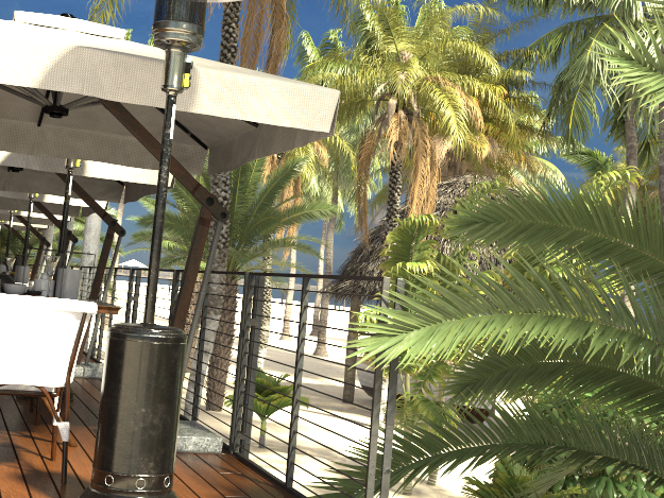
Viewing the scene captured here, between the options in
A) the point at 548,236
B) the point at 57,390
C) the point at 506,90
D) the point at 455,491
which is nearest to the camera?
the point at 57,390

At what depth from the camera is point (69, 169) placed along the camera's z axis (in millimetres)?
6708

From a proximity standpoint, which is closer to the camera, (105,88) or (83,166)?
(105,88)

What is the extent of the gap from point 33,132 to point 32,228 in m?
8.96

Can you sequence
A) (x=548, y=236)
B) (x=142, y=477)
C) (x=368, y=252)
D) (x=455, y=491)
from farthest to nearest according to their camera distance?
(x=368, y=252) → (x=455, y=491) → (x=548, y=236) → (x=142, y=477)

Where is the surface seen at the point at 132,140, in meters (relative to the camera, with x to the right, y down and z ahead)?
(-1.39, -0.75, 6.44)

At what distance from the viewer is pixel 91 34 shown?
4.94 metres

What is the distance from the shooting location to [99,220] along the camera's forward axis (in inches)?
847

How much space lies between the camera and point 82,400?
22.0ft

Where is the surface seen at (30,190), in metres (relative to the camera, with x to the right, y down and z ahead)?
(-3.07, -0.59, 9.40)

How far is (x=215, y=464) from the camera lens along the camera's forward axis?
15.8 ft

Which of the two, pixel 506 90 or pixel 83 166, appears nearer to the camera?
pixel 83 166

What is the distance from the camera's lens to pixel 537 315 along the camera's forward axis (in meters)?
3.63

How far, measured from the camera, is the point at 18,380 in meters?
3.97

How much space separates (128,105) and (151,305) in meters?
2.71

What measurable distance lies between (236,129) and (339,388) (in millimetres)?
24497

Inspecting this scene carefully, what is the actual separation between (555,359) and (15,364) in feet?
9.49

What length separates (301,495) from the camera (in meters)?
4.19

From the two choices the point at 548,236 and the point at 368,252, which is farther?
the point at 368,252

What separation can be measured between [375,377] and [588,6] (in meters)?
27.4

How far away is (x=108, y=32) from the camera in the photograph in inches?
194

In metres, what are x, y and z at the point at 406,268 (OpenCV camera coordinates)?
(0.98, 0.25, 12.58)

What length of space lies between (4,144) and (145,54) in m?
2.25
